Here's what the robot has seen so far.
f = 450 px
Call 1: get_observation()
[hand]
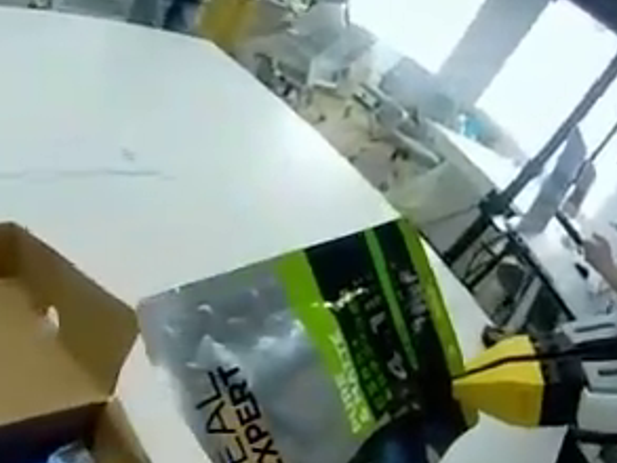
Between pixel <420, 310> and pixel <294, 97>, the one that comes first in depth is pixel <420, 310>.
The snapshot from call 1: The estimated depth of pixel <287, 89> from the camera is 3.2 meters.
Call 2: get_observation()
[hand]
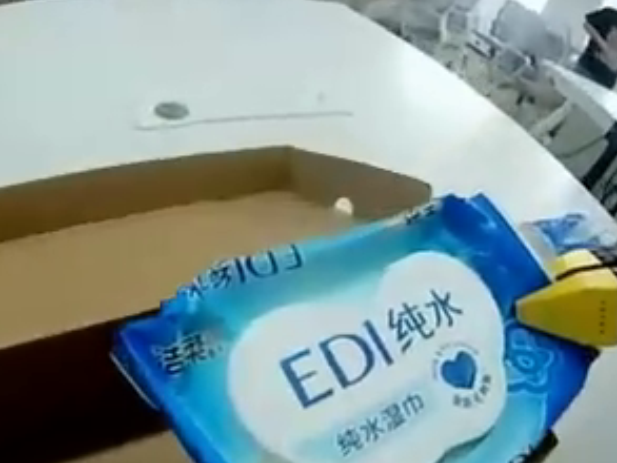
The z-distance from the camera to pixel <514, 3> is 3.7 meters.
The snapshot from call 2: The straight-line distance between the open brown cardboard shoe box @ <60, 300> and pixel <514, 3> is 4.8 meters.
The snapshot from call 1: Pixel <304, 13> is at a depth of 2.9 meters.
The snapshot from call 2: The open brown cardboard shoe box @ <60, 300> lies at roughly 0.2 meters from the camera.
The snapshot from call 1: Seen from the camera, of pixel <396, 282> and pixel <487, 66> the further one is pixel <487, 66>.
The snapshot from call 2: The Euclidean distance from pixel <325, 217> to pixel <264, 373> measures 0.2 meters.
